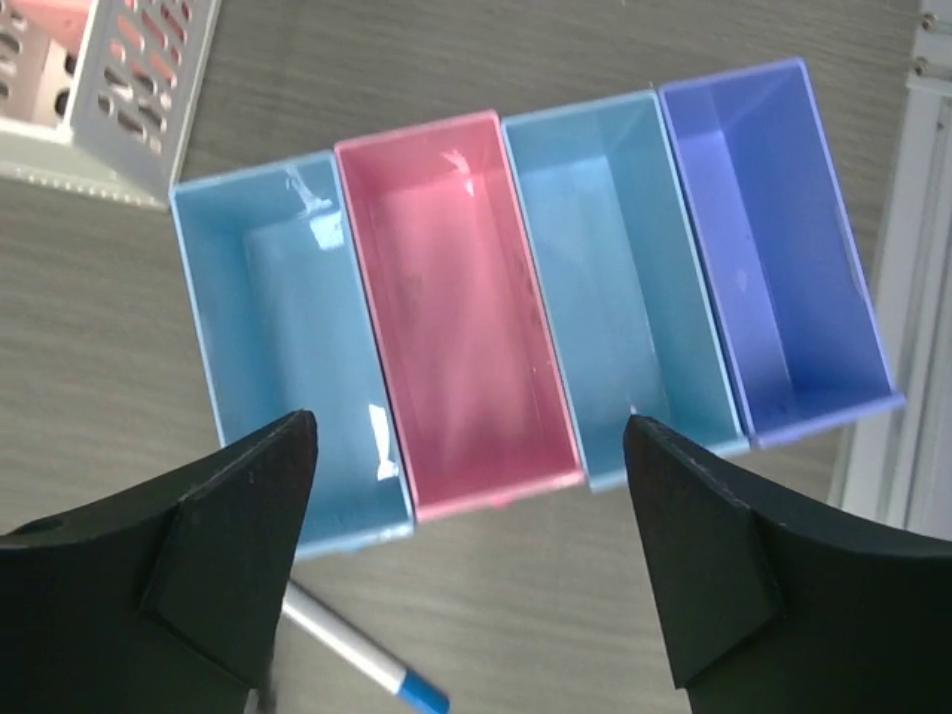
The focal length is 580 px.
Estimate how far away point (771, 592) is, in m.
0.075
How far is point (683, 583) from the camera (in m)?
0.107
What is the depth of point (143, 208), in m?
0.318
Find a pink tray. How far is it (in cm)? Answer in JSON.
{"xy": [484, 423], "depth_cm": 32.4}
